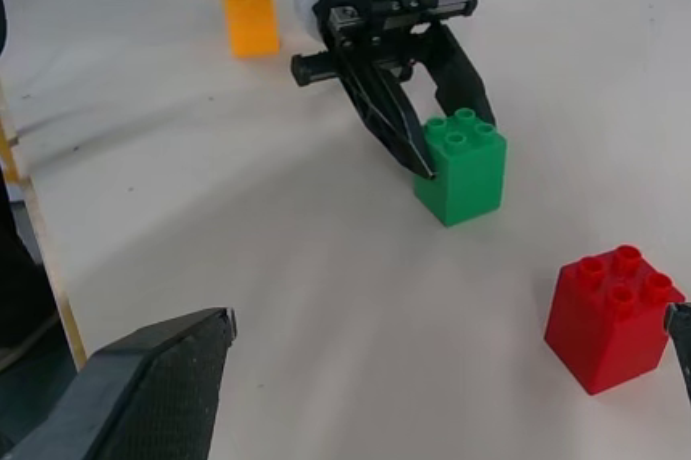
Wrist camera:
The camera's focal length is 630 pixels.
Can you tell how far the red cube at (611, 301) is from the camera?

about 206 millimeters

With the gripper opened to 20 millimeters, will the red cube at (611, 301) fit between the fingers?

no

